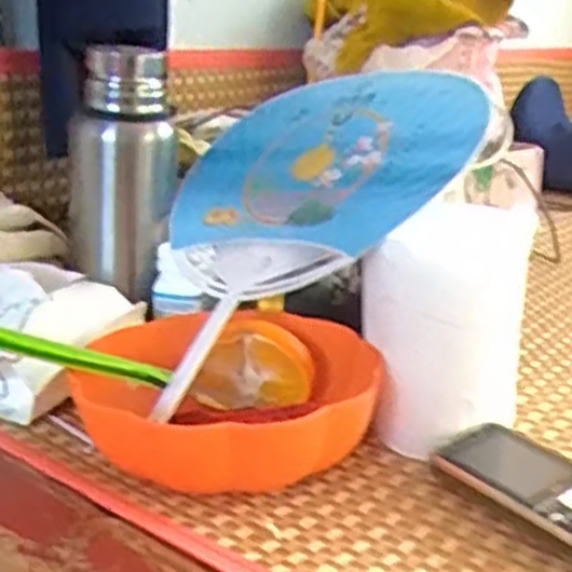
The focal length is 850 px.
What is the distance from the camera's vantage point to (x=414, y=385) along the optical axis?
0.48m

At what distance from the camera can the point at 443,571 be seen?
1.277 ft

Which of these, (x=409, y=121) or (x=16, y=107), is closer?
(x=409, y=121)

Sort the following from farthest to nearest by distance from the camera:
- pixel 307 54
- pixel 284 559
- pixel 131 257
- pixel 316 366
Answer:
pixel 307 54 > pixel 131 257 > pixel 316 366 > pixel 284 559

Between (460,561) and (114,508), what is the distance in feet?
0.56

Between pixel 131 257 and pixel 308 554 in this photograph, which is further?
pixel 131 257

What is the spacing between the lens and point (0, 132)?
74.8cm

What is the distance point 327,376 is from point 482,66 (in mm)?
551

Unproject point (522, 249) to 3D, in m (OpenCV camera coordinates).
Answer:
(0.135, -0.020, 0.492)

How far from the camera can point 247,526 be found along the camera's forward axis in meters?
0.42

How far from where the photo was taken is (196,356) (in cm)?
49.0

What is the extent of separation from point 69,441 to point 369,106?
0.940 feet

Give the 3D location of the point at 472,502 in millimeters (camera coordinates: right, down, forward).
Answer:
(97, 113, 439)

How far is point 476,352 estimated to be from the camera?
47.9 centimetres

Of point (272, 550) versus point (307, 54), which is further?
point (307, 54)

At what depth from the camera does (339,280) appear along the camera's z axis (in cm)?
57.7

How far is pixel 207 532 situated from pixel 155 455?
0.186 feet

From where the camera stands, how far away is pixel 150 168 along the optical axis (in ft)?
1.94

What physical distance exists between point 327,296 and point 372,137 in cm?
10.9

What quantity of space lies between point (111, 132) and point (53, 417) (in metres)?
0.20

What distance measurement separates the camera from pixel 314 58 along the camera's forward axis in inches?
37.03

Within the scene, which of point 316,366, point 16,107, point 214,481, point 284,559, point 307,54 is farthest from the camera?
point 307,54

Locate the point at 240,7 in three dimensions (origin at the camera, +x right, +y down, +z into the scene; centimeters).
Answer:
(-5.0, -29.9, 94.0)
